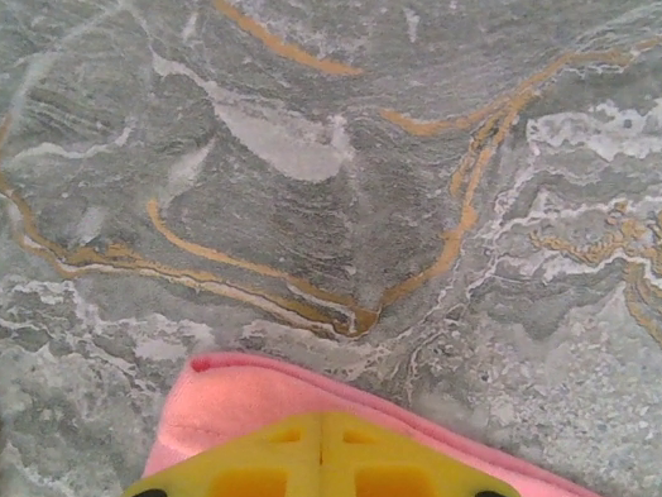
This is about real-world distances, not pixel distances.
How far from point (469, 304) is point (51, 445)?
9.2 centimetres

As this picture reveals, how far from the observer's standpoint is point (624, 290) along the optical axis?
0.317 feet

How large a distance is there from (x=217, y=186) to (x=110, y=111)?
26 mm

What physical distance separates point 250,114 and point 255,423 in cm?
6.0

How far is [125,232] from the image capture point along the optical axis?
0.098 m

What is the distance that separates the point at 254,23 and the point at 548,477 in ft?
0.348

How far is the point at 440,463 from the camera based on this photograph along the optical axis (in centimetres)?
7.0

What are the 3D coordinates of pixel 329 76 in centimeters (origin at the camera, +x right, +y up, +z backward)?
(0.0, 3.3, -9.5)

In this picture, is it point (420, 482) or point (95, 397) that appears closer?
point (420, 482)

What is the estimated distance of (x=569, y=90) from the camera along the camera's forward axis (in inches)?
3.72

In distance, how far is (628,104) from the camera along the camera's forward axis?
0.094 meters

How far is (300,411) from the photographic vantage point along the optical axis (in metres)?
0.095

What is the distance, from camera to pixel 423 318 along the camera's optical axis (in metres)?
0.098

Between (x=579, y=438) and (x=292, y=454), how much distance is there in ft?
0.200

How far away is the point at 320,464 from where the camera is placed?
0.069 meters

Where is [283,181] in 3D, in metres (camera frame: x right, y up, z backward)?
(-0.009, 0.013, -0.097)

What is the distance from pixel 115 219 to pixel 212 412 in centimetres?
4.3

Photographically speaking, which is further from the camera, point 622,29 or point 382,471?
point 622,29

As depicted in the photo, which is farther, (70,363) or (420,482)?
(70,363)

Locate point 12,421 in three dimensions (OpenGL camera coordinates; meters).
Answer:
(-0.068, -0.037, -0.101)

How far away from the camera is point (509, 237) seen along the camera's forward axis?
96 mm
